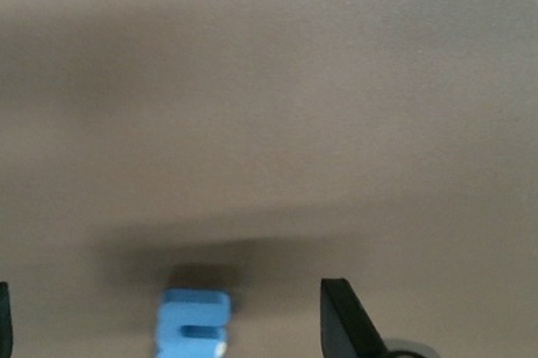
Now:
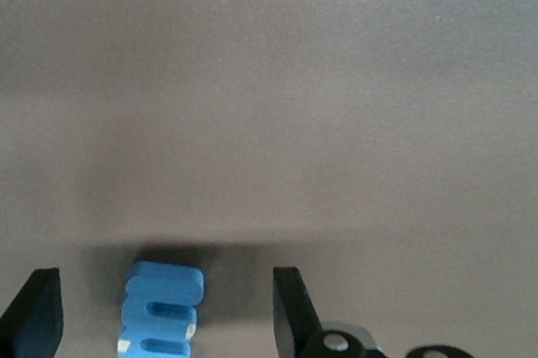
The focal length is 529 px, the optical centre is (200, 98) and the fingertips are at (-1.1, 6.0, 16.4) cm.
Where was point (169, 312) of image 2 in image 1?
[200, 333]
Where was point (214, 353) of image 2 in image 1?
out of view
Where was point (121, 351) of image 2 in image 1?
out of view
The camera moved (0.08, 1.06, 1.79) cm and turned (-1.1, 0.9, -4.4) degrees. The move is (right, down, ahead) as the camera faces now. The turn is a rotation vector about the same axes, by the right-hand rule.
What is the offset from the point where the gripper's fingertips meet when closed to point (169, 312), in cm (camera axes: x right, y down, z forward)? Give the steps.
In image 1: (200, 333)
Lens distortion: small
With the camera's turn undone = (200, 333) rotated by (1.1, -0.9, 4.4) degrees = (174, 320)
Parallax in y = 320 - 312 = 8 px, too small to triangulate
Depth: about 15.9 cm
Right of the camera = (x - centre x) * depth / focal length = (169 - 200) * 15.9 / 529 = -0.9 cm
Down from the camera = (y - centre y) * depth / focal length = (312 - 98) * 15.9 / 529 = 6.4 cm
Offset = (right, down, depth) - fingertips = (-0.9, 6.4, 15.9) - (-1.1, 6.0, 16.4) = (0.2, 0.4, -0.5) cm
Between the fingers? yes
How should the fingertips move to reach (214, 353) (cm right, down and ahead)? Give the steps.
In image 1: out of view, so can't triangulate
Depth: about 17.5 cm
Right of the camera = (x - centre x) * depth / focal length = (214 - 200) * 17.5 / 529 = 0.5 cm
Down from the camera = (y - centre y) * depth / focal length = (353 - 98) * 17.5 / 529 = 8.4 cm
Offset = (right, down, depth) - fingertips = (0.5, 8.4, 17.5) - (-1.1, 6.0, 16.4) = (1.6, 2.4, 1.1) cm
Between the fingers? no
